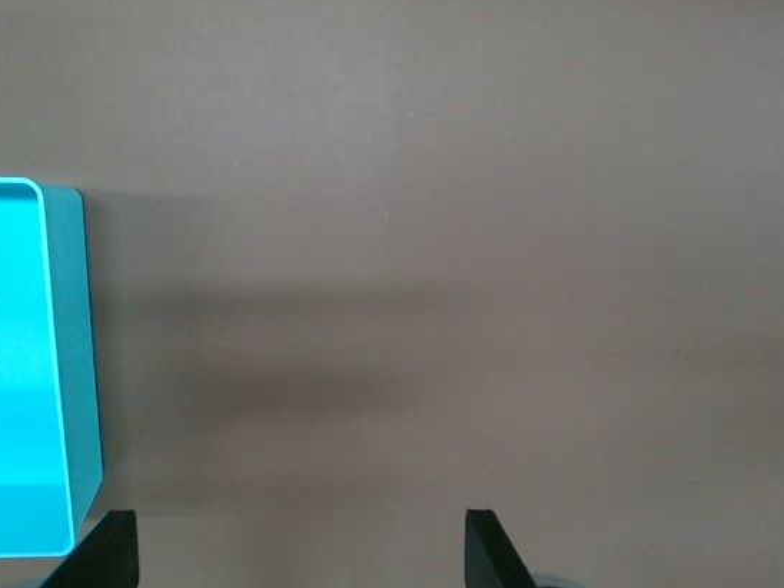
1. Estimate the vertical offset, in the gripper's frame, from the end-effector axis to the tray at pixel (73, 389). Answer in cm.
3.5 cm down
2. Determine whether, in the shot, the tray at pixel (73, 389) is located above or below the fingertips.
above
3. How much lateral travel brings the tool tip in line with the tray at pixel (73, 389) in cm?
22.0 cm to the left
